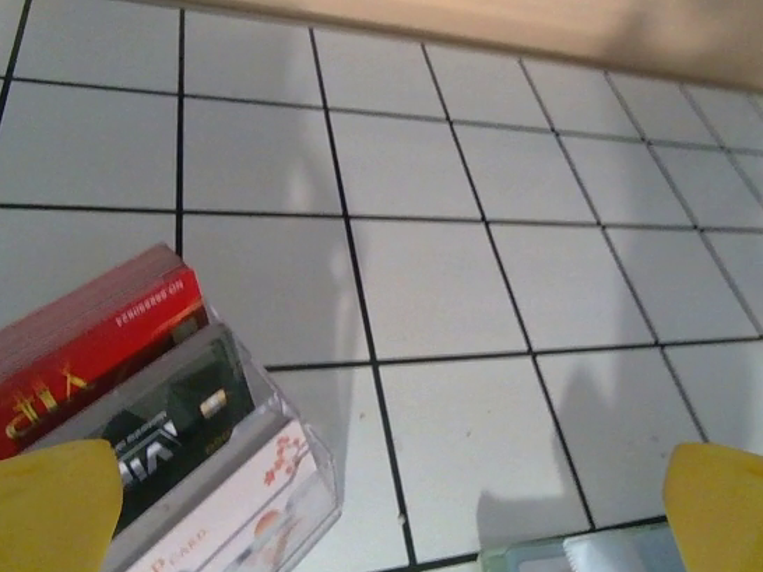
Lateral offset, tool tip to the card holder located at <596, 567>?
Right 10.0 cm
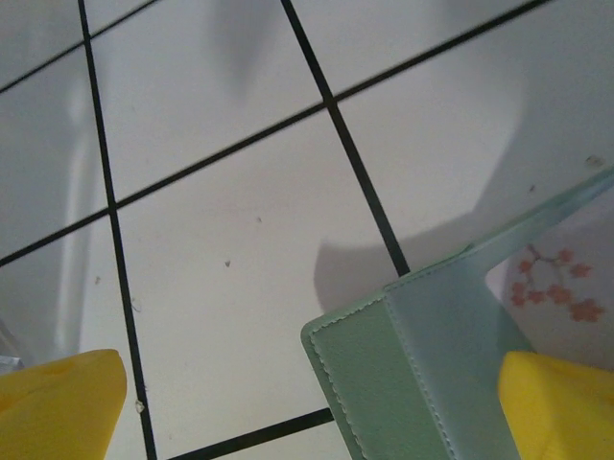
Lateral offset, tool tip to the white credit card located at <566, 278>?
Right 7.0 cm
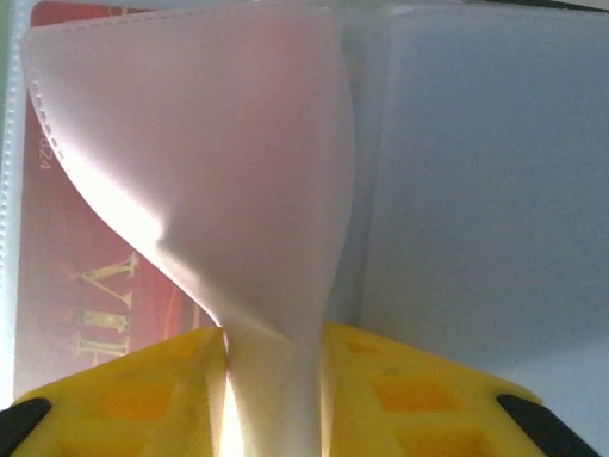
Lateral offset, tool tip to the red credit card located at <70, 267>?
Left 4.3 cm
